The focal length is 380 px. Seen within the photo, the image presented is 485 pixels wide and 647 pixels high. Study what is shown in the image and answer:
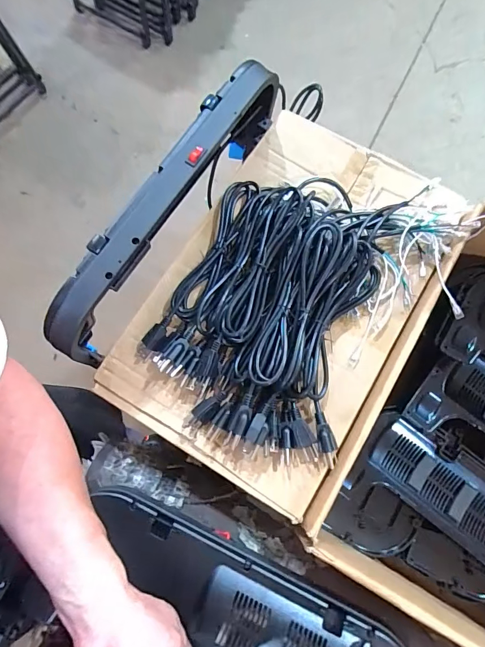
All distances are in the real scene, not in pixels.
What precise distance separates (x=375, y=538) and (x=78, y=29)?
2.556 meters

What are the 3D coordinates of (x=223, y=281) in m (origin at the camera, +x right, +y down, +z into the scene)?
(-0.027, -0.060, 0.554)

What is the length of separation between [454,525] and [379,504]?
0.109 m

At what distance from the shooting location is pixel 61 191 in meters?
1.809

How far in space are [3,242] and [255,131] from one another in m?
1.622

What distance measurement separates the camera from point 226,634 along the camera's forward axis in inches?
17.86

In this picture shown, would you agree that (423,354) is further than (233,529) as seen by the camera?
Yes

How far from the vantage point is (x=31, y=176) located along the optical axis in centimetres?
185.3

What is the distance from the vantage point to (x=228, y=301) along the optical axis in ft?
1.812

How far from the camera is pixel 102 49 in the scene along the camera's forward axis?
75.38 inches

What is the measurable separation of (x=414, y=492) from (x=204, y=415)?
13.75 inches

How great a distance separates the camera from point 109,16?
2.110 metres

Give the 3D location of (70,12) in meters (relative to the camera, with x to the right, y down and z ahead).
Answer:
(-0.941, -1.700, 2.100)

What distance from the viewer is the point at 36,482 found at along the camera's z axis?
0.387 metres

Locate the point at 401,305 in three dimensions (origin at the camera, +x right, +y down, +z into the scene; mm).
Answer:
(228, -26, 551)

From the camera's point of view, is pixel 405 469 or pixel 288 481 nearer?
pixel 288 481

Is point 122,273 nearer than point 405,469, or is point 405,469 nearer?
point 122,273

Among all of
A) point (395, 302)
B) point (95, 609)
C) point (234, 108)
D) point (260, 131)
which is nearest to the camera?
point (95, 609)

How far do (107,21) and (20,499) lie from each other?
2.525m

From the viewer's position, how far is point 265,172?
24.75 inches

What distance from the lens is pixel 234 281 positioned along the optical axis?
0.556 m

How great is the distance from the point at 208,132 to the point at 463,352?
0.479m

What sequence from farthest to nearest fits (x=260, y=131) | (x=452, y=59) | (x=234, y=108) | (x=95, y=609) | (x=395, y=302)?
(x=452, y=59) > (x=260, y=131) > (x=395, y=302) > (x=234, y=108) > (x=95, y=609)
